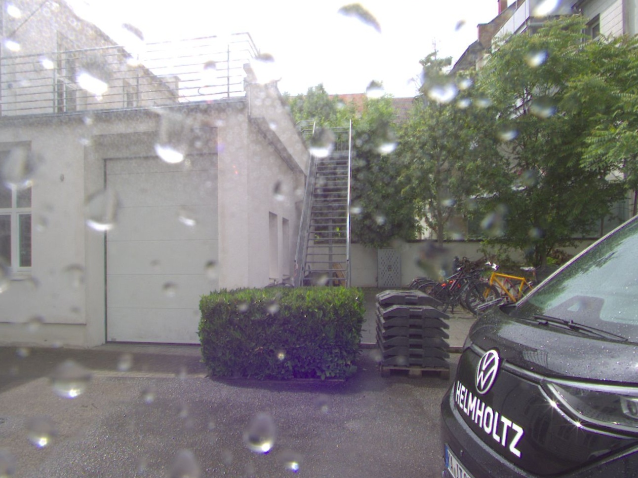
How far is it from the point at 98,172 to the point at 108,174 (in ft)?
0.79

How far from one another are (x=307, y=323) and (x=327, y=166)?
13528mm

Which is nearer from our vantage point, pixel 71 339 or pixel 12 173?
pixel 71 339

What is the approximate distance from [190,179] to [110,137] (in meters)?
1.59

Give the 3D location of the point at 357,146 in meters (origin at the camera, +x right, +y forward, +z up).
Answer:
(1.47, 19.27, 3.48)

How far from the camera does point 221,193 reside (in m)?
7.92

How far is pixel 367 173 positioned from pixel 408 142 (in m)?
5.04

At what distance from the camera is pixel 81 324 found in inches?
320

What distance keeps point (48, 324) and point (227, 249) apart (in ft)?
11.8

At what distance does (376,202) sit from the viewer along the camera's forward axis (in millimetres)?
18235

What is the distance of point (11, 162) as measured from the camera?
9.08 meters

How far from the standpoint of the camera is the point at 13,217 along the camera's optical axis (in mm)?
8651

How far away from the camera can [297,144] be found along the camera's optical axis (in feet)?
40.2

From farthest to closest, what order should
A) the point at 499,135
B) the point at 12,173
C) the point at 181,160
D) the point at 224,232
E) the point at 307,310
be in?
1. the point at 499,135
2. the point at 12,173
3. the point at 181,160
4. the point at 224,232
5. the point at 307,310

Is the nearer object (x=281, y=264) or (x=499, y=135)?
(x=281, y=264)

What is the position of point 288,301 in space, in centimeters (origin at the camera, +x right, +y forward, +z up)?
(-38, 584, -72)

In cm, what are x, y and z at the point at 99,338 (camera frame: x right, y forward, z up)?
(-404, 849, -176)

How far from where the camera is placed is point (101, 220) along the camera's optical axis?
8.70 meters

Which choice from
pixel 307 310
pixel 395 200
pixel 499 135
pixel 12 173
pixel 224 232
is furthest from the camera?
pixel 395 200

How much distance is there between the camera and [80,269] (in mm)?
8103

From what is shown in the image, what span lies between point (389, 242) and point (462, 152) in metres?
5.11

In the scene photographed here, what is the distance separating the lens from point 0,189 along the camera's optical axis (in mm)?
9151

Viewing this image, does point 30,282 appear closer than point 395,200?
Yes
